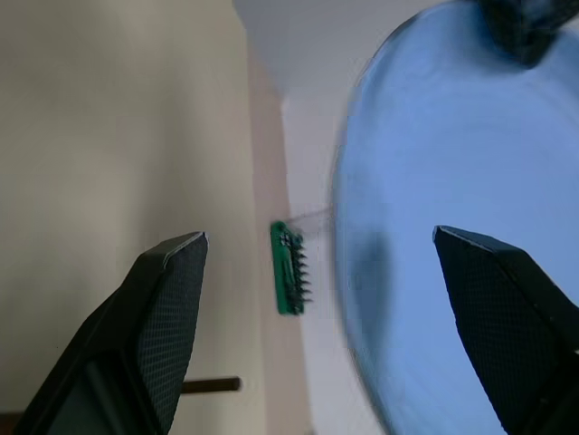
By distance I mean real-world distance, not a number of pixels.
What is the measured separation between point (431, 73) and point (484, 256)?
0.086m

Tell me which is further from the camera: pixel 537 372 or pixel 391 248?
pixel 391 248

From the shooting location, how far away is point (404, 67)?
12.4 cm

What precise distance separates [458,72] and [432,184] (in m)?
0.048

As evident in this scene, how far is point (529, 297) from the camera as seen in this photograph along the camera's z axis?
0.065 meters

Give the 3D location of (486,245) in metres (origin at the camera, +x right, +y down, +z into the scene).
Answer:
(0.045, 0.006, 0.080)

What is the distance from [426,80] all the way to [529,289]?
3.71 inches

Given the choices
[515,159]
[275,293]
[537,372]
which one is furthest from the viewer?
[275,293]

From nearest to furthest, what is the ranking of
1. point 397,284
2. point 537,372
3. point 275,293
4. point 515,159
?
point 537,372 → point 397,284 → point 515,159 → point 275,293

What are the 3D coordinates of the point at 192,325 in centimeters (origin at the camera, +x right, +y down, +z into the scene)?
(-2.3, 2.7, 8.8)

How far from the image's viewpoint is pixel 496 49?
14.6cm

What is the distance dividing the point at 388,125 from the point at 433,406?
0.086 m

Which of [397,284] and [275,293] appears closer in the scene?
[397,284]

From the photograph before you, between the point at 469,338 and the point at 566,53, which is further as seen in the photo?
the point at 566,53

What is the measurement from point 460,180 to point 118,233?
0.737 ft

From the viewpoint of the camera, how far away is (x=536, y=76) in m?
0.158

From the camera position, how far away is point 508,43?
5.67 inches

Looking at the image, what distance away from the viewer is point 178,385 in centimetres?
7.6

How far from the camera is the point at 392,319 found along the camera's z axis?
0.362 feet

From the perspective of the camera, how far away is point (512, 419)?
0.224 ft

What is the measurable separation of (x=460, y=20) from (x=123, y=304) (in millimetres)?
146

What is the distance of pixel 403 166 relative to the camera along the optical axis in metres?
0.128

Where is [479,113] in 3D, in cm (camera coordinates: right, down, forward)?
(8.3, -4.4, 15.3)
